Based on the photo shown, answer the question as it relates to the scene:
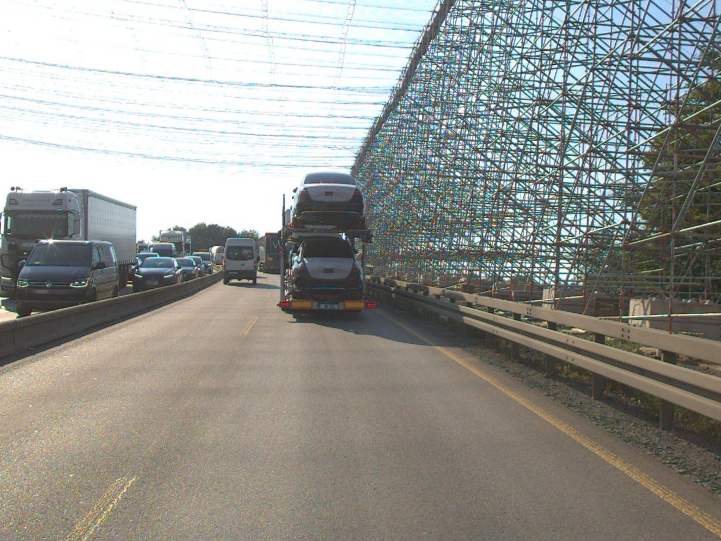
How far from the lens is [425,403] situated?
376 inches

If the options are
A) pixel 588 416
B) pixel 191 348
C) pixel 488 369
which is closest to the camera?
pixel 588 416

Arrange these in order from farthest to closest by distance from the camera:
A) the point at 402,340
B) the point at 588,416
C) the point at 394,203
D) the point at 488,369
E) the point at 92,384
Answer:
1. the point at 394,203
2. the point at 402,340
3. the point at 488,369
4. the point at 92,384
5. the point at 588,416

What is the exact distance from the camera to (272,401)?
9588 mm

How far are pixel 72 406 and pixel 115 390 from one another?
97 centimetres

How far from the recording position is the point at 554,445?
7398 millimetres

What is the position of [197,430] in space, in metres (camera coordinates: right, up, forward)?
(-1.47, -1.37, 7.93)

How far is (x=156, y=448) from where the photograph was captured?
7037 mm

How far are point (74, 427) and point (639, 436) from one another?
5077 mm

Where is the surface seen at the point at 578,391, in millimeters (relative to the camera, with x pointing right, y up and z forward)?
(2624, -1392, 10656)

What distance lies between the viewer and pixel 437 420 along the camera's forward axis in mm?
8571

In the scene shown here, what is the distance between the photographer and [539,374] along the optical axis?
1212 cm

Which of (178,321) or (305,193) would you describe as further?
(305,193)

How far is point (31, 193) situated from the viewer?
3157 centimetres

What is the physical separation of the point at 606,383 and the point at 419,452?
163 inches

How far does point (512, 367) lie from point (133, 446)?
7126 millimetres

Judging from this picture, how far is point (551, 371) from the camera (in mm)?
11855

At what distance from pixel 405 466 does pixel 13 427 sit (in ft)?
12.0

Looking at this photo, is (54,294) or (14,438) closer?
(14,438)

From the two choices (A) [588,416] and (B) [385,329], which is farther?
(B) [385,329]

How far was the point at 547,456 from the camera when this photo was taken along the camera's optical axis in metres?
7.08

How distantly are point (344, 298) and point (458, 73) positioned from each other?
82.7 feet

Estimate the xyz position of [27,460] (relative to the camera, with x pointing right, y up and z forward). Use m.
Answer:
(-2.52, -1.37, 6.64)
